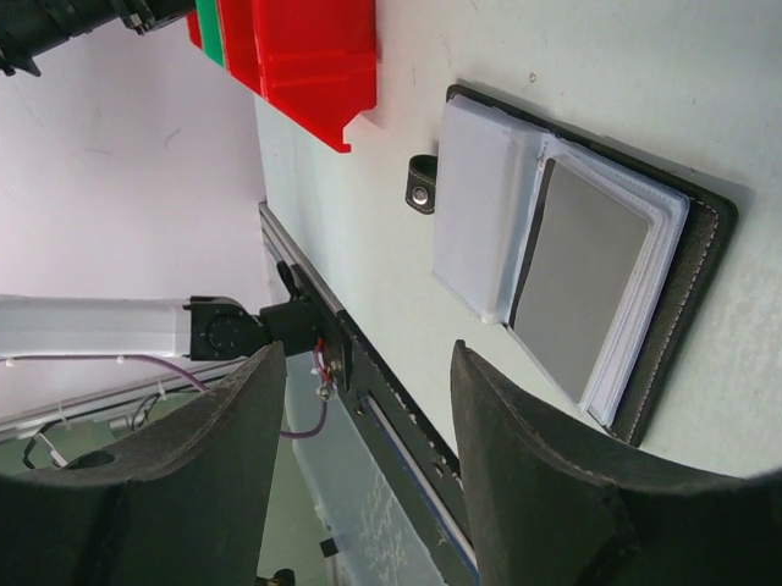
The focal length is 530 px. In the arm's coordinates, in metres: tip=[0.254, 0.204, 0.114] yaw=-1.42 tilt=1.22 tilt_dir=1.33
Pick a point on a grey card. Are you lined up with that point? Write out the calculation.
Grey card: at (583, 270)
Spot straight below the gripper: (620, 292)
Offset right in the image ≈ -0.018 m
Offset up in the image ≈ 0.000 m
Image right, in the arm's axes = (cos(yaw), sin(yaw)) = (cos(-1.42), sin(-1.42)) = (0.150, -0.989)
Image up, in the arm's axes = (-sin(yaw), cos(yaw)) = (0.989, 0.150)
Move = offset right · image right + offset up · image up = -0.018 · (0.150, -0.989) + 0.000 · (0.989, 0.150) = (-0.003, 0.018) m
New position = tip + move = (0.254, 0.204) + (-0.003, 0.018) = (0.251, 0.222) m
Length of the move = √((-0.003)² + 0.018²) = 0.018 m
Lined up (within 0.02 m)? 0.018 < 0.02, so yes
